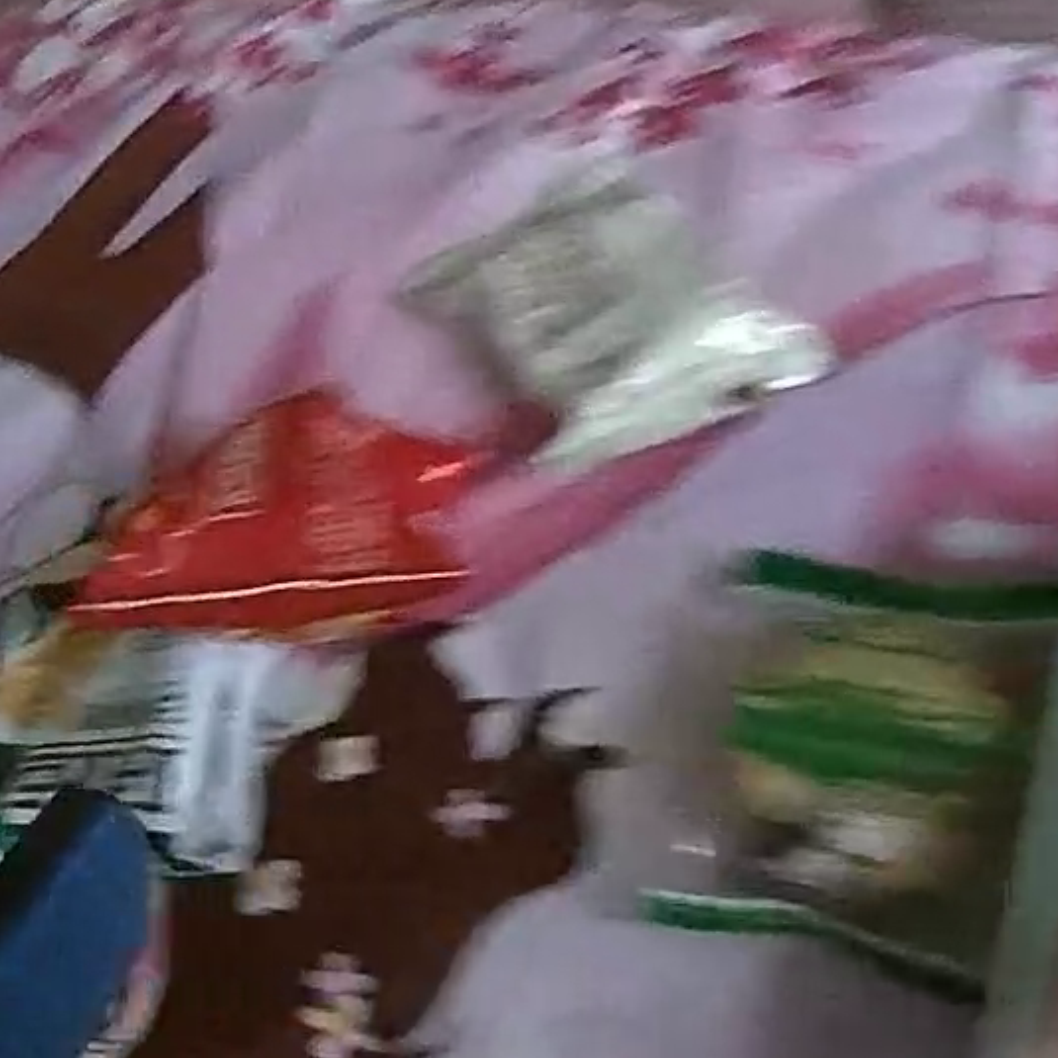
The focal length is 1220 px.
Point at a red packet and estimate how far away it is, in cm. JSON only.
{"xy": [297, 527], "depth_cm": 21.2}
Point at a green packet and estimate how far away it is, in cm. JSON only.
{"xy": [857, 811], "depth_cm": 19.3}
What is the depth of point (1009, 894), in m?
0.183
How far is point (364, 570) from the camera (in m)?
0.208
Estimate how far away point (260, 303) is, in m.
0.303
